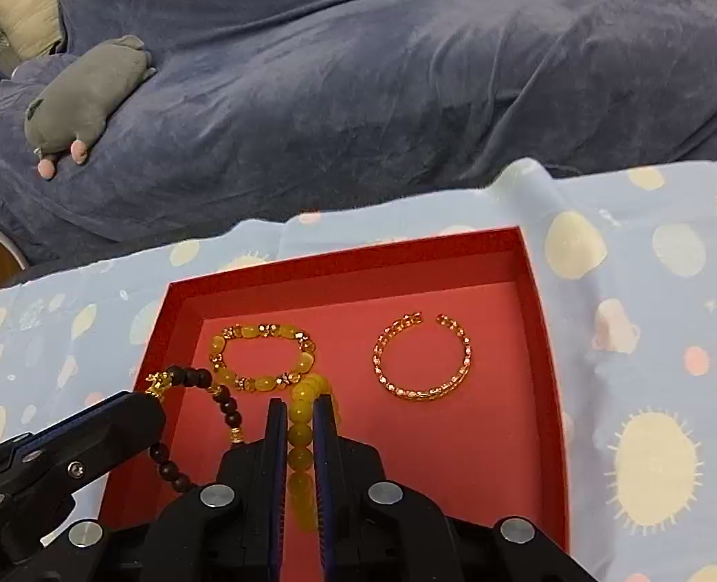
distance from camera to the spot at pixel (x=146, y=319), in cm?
34.5 cm
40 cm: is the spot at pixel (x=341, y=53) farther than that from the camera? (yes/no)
yes
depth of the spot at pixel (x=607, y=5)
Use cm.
56.3 cm
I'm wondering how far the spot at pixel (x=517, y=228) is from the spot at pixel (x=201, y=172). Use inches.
28.5 in
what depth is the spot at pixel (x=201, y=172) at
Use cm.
79.4 cm
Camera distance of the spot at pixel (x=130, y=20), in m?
1.014 m
